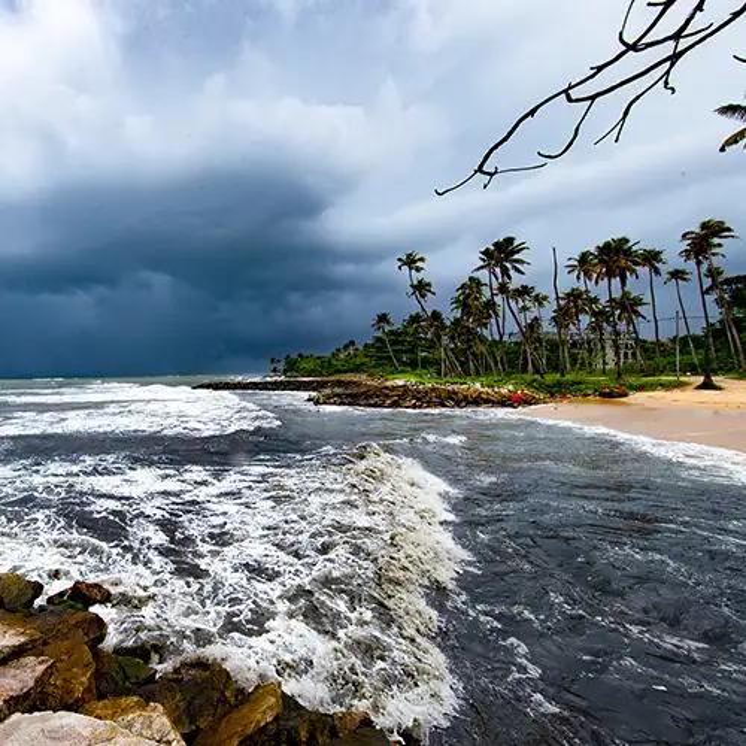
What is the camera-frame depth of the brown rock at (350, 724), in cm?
335.5
